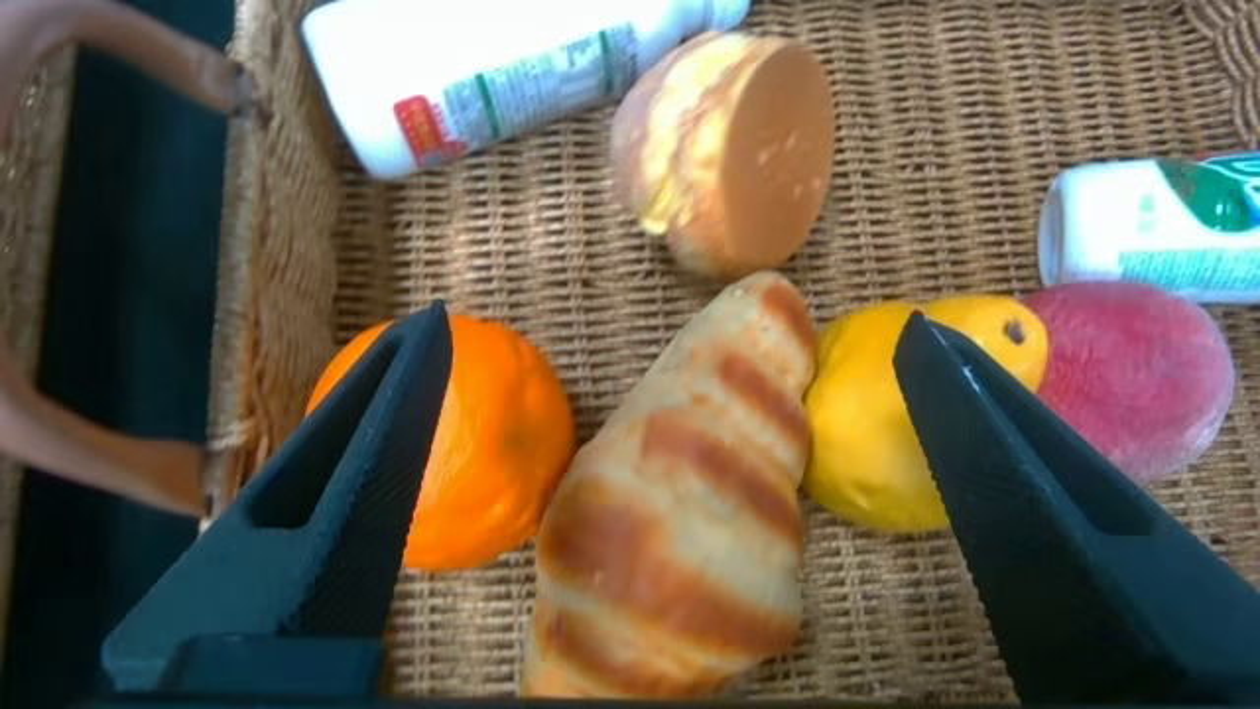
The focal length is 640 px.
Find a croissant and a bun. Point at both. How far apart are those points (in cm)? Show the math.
Croissant: pixel (680, 513), depth ≈ 15.7 cm
Bun: pixel (729, 148), depth ≈ 18.6 cm
Offset across the image ≈ 10.1 cm
Depth offset = 18.6 − 15.7 = 2.9 cm
Distance = √(offset across the image² + depth offset²) = √(10.1² + 2.9²) = 10.5 cm
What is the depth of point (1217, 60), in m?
0.274
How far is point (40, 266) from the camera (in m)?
0.222
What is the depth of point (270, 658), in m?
0.061
